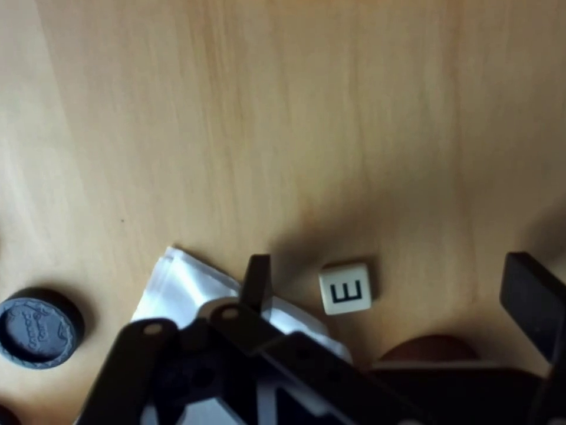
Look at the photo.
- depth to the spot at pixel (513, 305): 14.7 centimetres
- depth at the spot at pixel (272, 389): 9.4 centimetres
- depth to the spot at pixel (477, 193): 15.3 centimetres
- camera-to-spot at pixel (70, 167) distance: 15.4 centimetres
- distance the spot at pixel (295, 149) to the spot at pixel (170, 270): 6.5 centimetres
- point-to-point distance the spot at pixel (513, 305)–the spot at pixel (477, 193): 4.1 centimetres
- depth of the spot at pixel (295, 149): 15.0 centimetres
